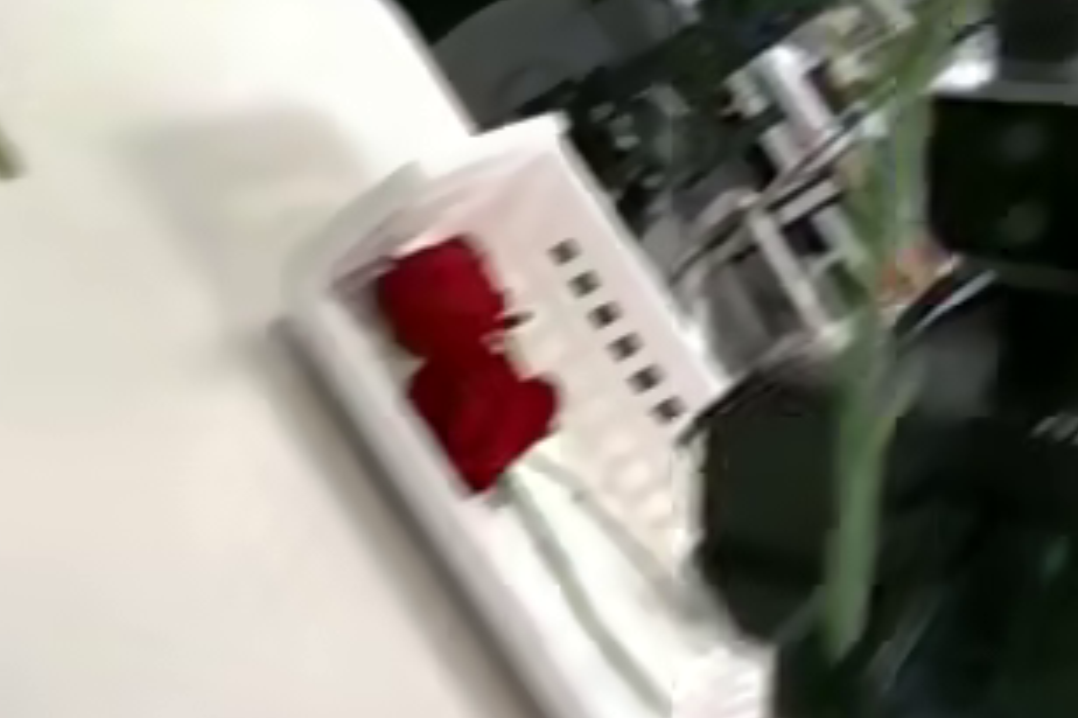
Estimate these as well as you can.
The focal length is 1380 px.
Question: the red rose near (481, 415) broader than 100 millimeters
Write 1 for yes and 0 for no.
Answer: 0

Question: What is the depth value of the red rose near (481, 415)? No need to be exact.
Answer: 0.72 meters

